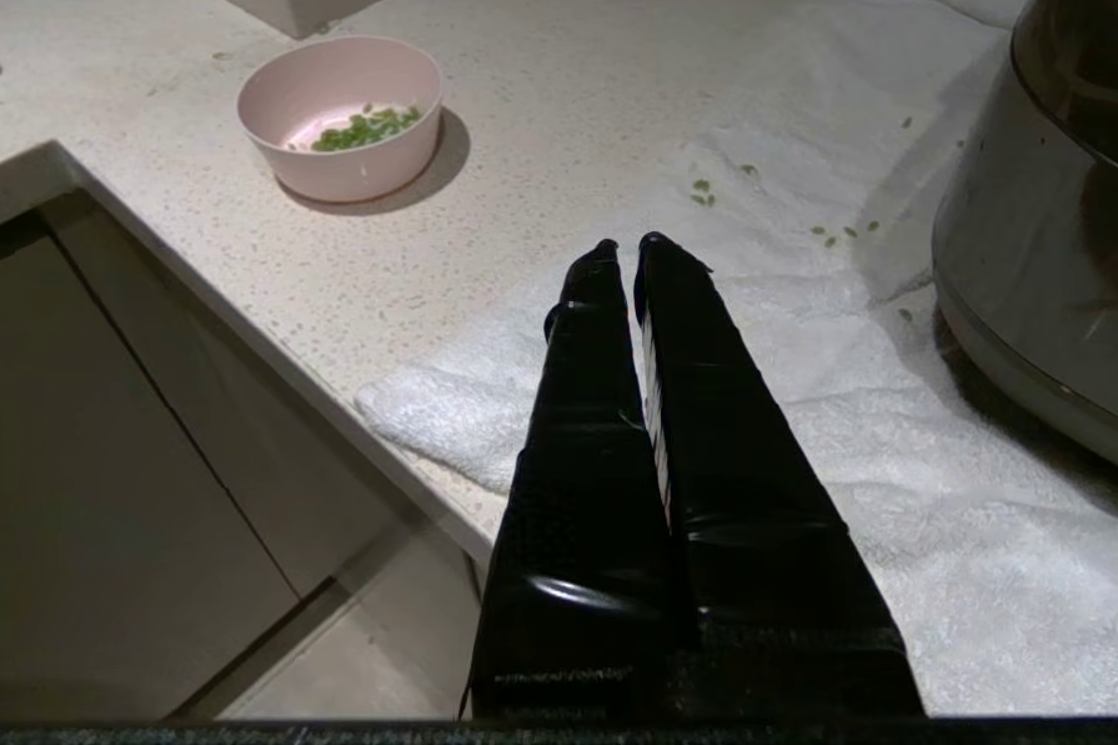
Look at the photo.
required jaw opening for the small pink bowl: 12.0 cm
